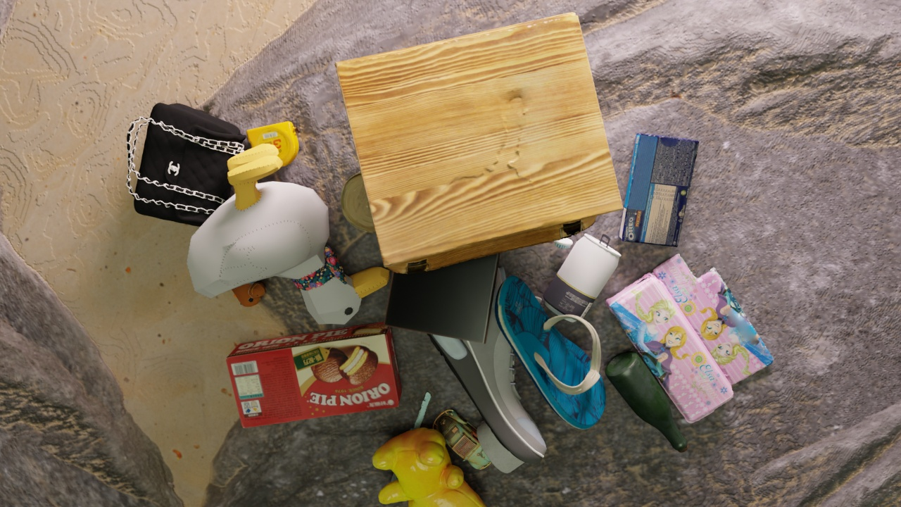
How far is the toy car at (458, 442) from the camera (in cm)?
97.4
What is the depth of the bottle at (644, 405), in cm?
95.2
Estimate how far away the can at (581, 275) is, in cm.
90.3
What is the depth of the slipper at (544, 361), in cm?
86.4
